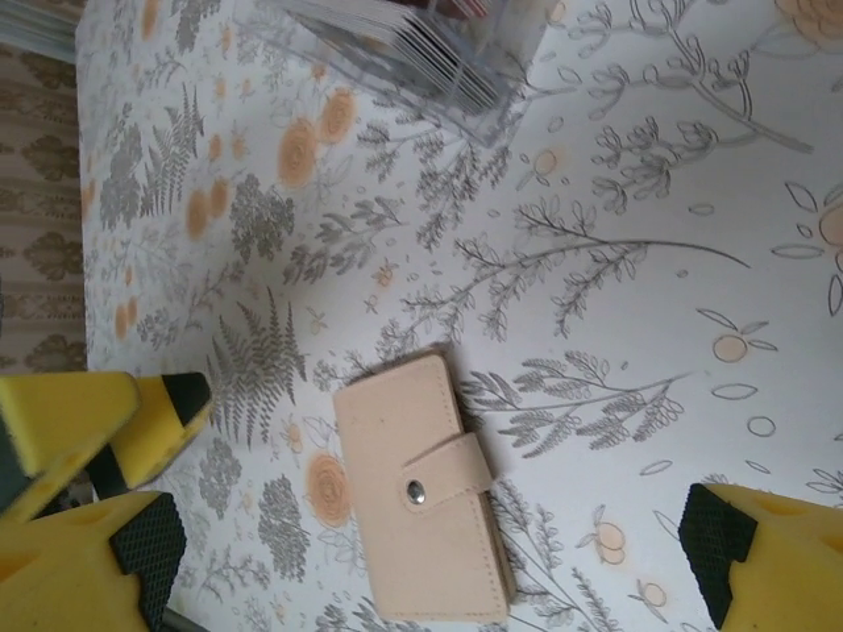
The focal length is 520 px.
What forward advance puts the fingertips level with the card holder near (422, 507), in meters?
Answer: 0.086 m
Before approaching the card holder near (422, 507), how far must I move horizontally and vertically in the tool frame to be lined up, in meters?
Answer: 0.002 m to the left, 0.087 m down
